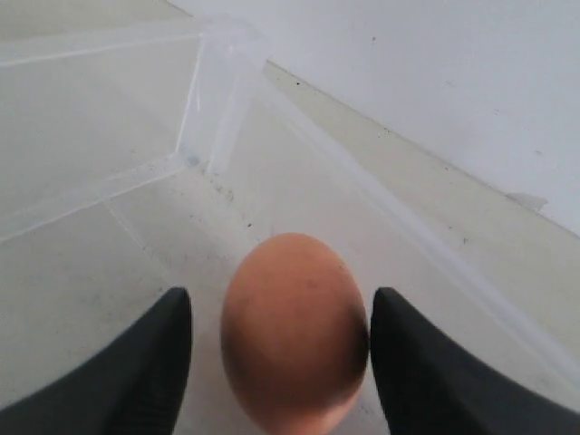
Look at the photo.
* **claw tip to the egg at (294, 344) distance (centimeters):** 1.0
